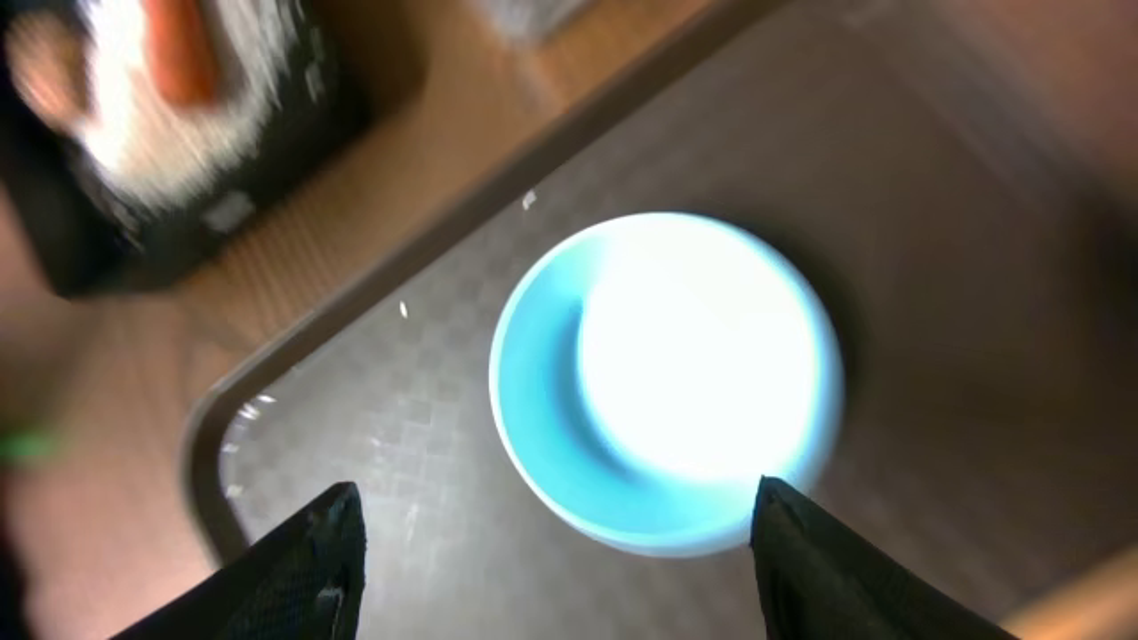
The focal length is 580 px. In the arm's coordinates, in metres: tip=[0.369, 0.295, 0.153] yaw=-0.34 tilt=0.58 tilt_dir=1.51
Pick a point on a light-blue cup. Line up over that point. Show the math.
Light-blue cup: at (665, 358)
Where the gripper would land: (630, 442)
Error right in the picture ≈ 0.016 m
Error up in the picture ≈ 0.036 m
Picture right, in the arm's axes = (cos(yaw), sin(yaw)) = (cos(-0.34), sin(-0.34)) = (0.943, -0.333)
Picture up, in the arm's axes = (-sin(yaw), cos(yaw)) = (0.333, 0.943)
Move = error right * picture right + error up * picture up = 0.016 * (0.943, -0.333) + 0.036 * (0.333, 0.943) = (0.027, 0.029) m
Goal = tip + move = (0.369, 0.295) + (0.027, 0.029) = (0.396, 0.324) m
Distance to move = sqrt(0.027^2 + 0.029^2) = 0.040 m
Lined up before the move (within 0.02 m)? 0.040 >= 0.02, so no
